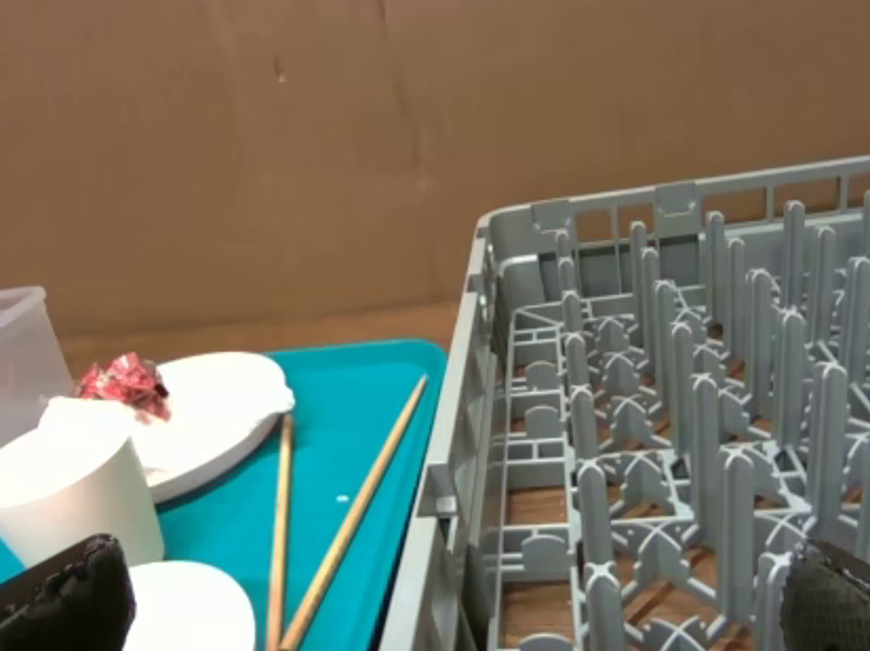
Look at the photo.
Which vertical rule-of-thirds line is the small white cup at pixel [60, 491] farther from: right or left?
1. right 2. left
1
Is the small white cup at pixel [60, 491] closer to the image's right edge than to its left edge?
1. no 2. yes
1
